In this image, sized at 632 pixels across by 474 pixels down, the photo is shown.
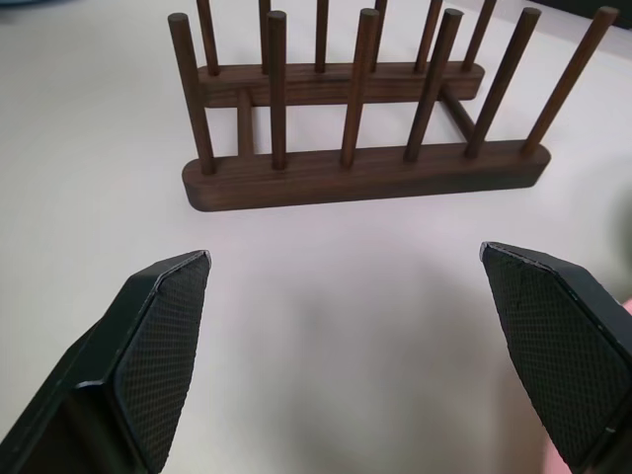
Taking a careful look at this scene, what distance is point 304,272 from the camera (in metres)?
0.192

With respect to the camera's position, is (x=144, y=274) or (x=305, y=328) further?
(x=305, y=328)

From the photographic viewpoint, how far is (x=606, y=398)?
60 mm

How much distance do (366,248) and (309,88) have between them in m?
0.141

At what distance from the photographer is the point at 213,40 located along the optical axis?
252 millimetres

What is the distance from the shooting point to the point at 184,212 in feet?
0.713

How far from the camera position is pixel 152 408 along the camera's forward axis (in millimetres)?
67

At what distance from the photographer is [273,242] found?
205 mm

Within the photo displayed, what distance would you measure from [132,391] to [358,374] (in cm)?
11.7

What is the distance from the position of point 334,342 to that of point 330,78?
193mm

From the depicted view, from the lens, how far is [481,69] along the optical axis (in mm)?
295

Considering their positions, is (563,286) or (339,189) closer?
(563,286)

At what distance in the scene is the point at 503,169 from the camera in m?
0.223

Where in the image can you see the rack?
(366,174)

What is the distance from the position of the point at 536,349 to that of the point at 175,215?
18.6 centimetres

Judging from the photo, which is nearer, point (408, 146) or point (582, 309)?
point (582, 309)

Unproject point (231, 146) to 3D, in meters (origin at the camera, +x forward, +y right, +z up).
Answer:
(0.257, -0.052, 0.059)

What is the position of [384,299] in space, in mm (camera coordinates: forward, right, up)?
(182, 34, -30)
